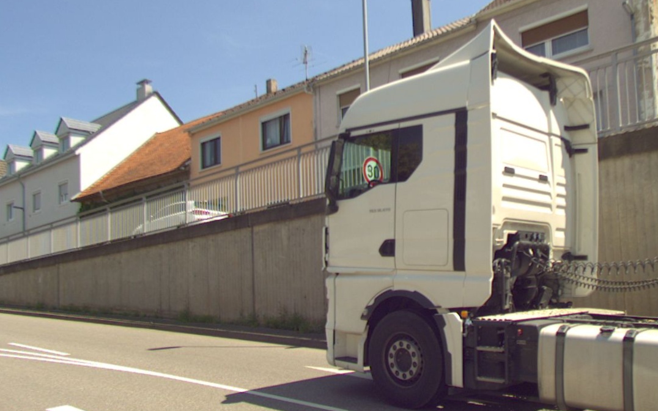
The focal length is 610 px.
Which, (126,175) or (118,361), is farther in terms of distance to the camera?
(126,175)

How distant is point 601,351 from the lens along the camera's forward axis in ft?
16.2

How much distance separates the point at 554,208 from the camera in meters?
5.22

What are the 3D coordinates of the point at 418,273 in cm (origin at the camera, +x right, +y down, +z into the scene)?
(96, 69, 637)

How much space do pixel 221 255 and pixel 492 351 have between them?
1157cm

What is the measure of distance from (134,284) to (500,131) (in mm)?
15973

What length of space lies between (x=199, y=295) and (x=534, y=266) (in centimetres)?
1276

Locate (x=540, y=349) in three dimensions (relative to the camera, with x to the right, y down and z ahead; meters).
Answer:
(1.94, 1.27, 5.35)

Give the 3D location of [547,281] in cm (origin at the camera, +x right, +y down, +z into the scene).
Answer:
(194, 65, 523)

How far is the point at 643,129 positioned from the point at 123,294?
16.9m

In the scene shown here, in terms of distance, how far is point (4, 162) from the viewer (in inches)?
1864

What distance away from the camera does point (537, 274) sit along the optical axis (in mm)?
5329

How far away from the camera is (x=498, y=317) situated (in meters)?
5.53

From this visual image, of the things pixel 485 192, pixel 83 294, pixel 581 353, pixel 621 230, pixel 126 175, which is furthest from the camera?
pixel 126 175

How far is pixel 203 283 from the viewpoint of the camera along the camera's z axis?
16.7m

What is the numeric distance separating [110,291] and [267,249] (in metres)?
8.24

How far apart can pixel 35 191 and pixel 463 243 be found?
42.9m

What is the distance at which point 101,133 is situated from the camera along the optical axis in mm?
40251

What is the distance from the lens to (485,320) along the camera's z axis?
5758mm

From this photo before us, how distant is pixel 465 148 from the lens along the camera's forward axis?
19.5ft

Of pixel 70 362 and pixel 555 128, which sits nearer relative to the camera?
pixel 555 128

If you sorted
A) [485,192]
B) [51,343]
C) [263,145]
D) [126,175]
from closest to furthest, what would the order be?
[485,192]
[51,343]
[263,145]
[126,175]

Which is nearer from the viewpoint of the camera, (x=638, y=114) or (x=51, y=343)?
(x=638, y=114)
